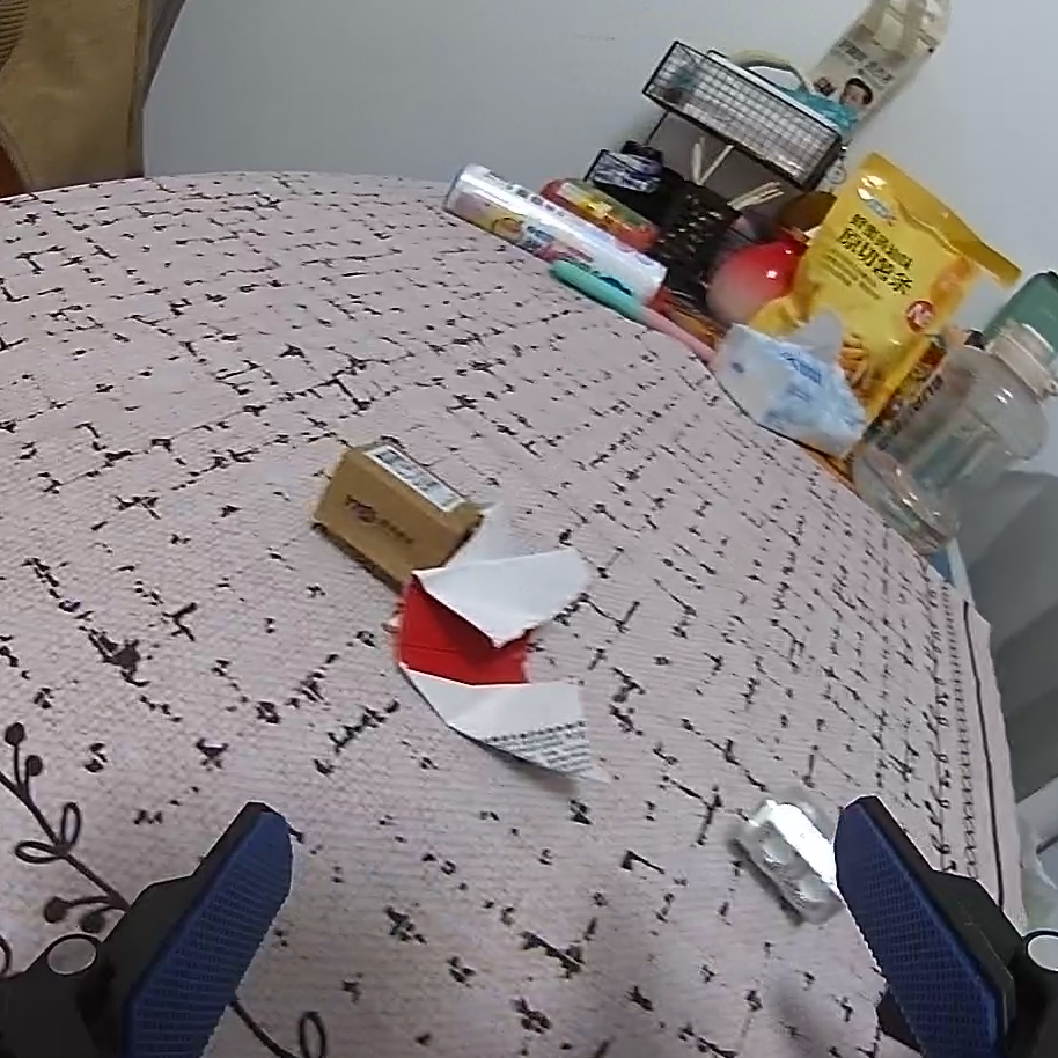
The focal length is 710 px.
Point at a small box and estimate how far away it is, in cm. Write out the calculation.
Location: (392, 507)
Edge pixels: (359, 560), (426, 470)
Apparent size = √((426 − 359)² + (560 − 470)²) = 112 px
Real size ≈ 3.6 cm
Depth = focal length × real size ÷ apparent size = 710 × 3.6 ÷ 112 = 22.8 cm
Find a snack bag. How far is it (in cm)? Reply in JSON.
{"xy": [890, 281], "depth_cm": 64.0}
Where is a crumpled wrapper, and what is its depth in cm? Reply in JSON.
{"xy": [786, 856], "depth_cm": 22.4}
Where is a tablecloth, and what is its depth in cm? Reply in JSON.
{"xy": [120, 519], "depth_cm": 18.5}
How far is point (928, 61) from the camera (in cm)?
68.5
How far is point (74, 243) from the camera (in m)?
0.259
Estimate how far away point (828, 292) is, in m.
0.660
